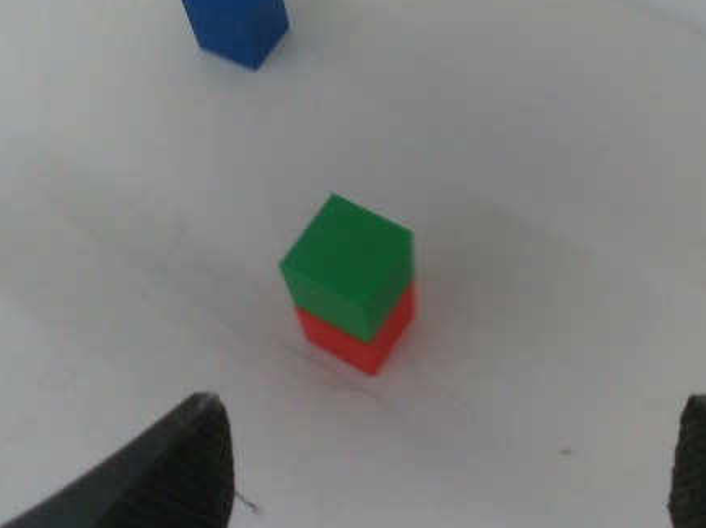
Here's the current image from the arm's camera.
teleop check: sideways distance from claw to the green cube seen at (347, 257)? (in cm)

3.9 centimetres to the left

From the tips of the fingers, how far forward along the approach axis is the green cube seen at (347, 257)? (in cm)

about 23.7 centimetres

